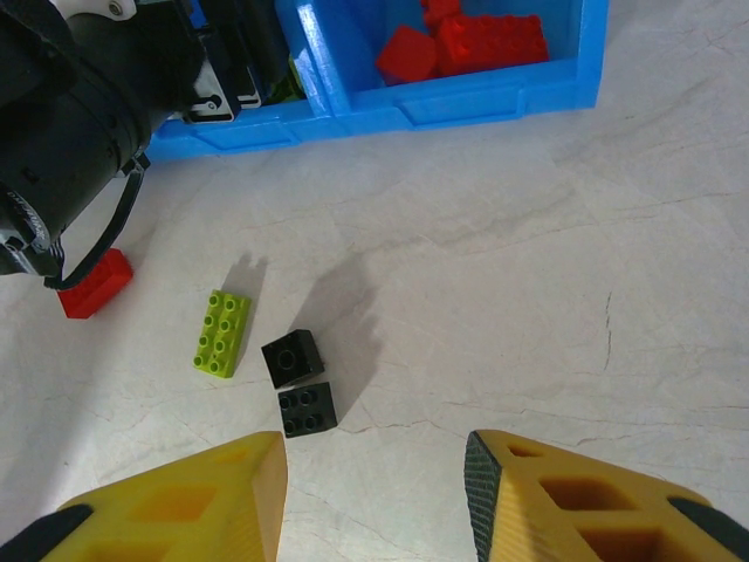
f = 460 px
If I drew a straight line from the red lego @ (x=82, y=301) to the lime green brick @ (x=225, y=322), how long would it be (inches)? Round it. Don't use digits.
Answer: Six inches.
